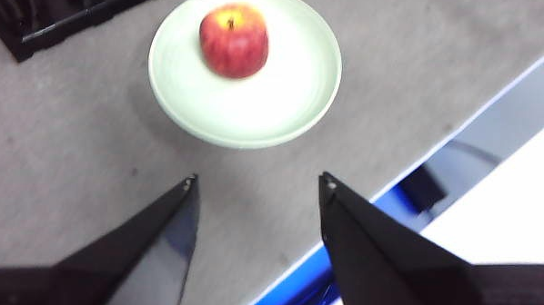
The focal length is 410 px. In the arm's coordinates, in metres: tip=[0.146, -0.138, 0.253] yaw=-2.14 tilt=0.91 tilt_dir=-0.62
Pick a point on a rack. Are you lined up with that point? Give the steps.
Rack: pixel (37, 1)
Spot straight below the gripper: (241, 293)
Offset right in the picture ≈ -0.230 m
Offset up in the picture ≈ 0.289 m
Picture right, in the arm's axes = (cos(yaw), sin(yaw)) = (cos(-2.14), sin(-2.14)) = (-0.539, -0.842)
Picture up, in the arm's axes = (-sin(yaw), cos(yaw)) = (0.842, -0.539)
Move = offset right · picture right + offset up · picture up = -0.230 · (-0.539, -0.842) + 0.289 · (0.842, -0.539) = (0.367, 0.038) m
Target = tip + move = (0.146, -0.138) + (0.367, 0.038) = (0.513, -0.100) m
Distance to move = √(0.367² + 0.038²) = 0.369 m
Lined up (within 0.02 m)? 0.369 ≥ 0.02, so no
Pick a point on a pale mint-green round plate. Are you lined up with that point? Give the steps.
Pale mint-green round plate: pixel (262, 110)
Spot straight below the gripper: (241, 293)
Offset right in the picture ≈ 0.017 m
Offset up in the picture ≈ 0.171 m
Picture right, in the arm's axes = (cos(yaw), sin(yaw)) = (cos(-2.14), sin(-2.14)) = (-0.539, -0.842)
Picture up, in the arm's axes = (-sin(yaw), cos(yaw)) = (0.842, -0.539)
Move = offset right · picture right + offset up · picture up = 0.017 · (-0.539, -0.842) + 0.171 · (0.842, -0.539) = (0.135, -0.106) m
Target = tip + move = (0.146, -0.138) + (0.135, -0.106) = (0.281, -0.244) m
Distance to move = √(0.135² + (-0.106)²) = 0.172 m
Lined up (within 0.02 m)? 0.172 ≥ 0.02, so no
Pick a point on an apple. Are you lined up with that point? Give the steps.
Apple: pixel (233, 30)
Spot straight below the gripper: (241, 293)
Offset right in the picture ≈ -0.015 m
Offset up in the picture ≈ 0.223 m
Picture right, in the arm's axes = (cos(yaw), sin(yaw)) = (cos(-2.14), sin(-2.14)) = (-0.539, -0.842)
Picture up, in the arm's axes = (-sin(yaw), cos(yaw)) = (0.842, -0.539)
Move = offset right · picture right + offset up · picture up = -0.015 · (-0.539, -0.842) + 0.223 · (0.842, -0.539) = (0.196, -0.108) m
Target = tip + move = (0.146, -0.138) + (0.196, -0.108) = (0.342, -0.246) m
Distance to move = √(0.196² + (-0.108)²) = 0.224 m
Lined up (within 0.02 m)? 0.224 ≥ 0.02, so no
